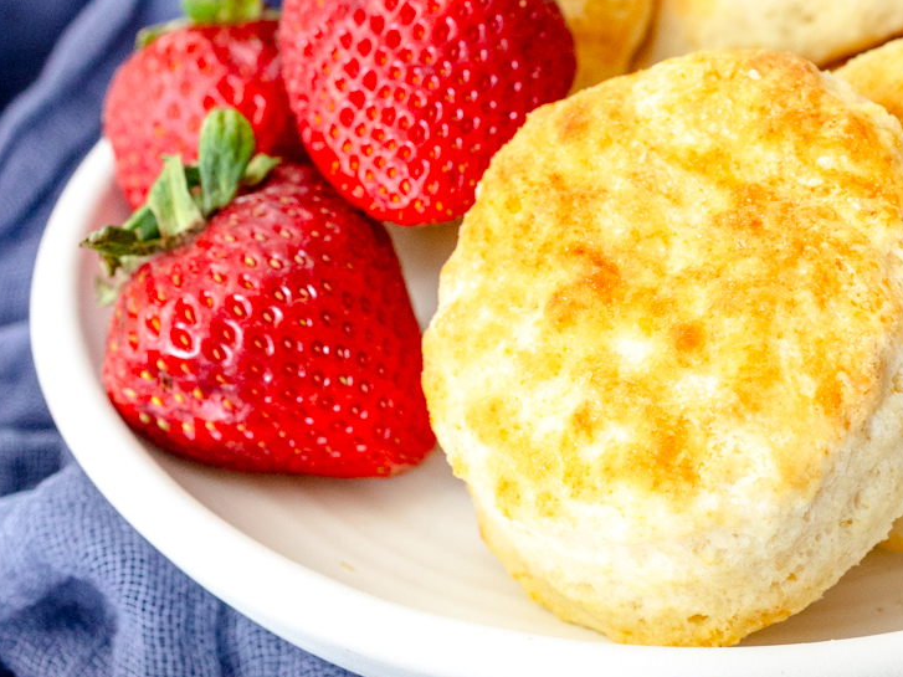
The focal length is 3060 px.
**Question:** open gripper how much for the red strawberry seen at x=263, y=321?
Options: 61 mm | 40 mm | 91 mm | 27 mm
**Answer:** 40 mm

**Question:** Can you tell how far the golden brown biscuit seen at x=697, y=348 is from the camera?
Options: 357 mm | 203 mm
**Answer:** 357 mm

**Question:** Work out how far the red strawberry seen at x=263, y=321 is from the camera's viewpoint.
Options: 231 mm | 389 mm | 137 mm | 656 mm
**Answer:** 389 mm

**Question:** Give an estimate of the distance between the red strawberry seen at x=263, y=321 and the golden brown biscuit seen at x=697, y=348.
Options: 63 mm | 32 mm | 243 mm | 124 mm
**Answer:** 63 mm

